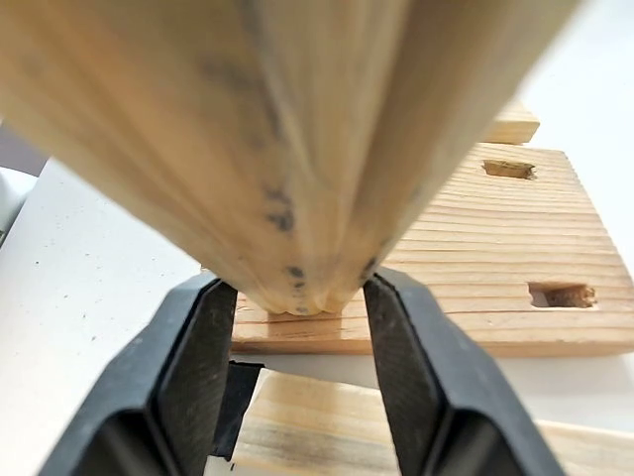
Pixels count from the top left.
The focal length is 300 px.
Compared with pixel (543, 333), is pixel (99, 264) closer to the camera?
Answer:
no
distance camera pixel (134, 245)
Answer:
about 16.8 centimetres
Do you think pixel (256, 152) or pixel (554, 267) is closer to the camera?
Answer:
pixel (256, 152)
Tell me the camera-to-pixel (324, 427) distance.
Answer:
about 10.9 centimetres
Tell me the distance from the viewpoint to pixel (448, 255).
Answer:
about 14.4 centimetres
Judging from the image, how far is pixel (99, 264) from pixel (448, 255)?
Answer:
about 18.0 centimetres
